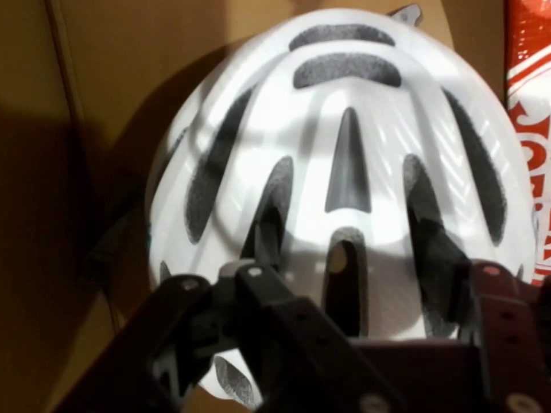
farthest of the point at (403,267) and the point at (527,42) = The point at (527,42).
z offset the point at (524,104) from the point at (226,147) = 7 centimeters.
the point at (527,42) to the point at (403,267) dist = 16 centimeters.
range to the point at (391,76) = 16 centimeters.
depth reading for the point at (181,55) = 25 centimeters.
